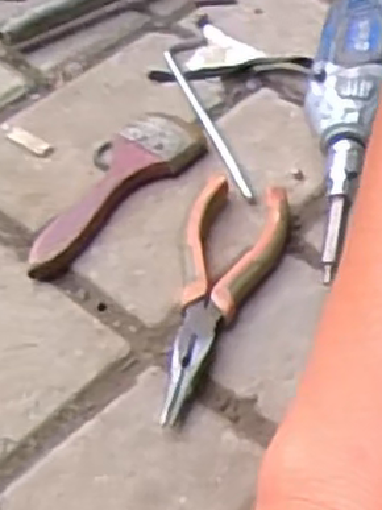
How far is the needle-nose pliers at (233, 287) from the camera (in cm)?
50.3
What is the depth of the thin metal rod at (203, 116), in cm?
60.6
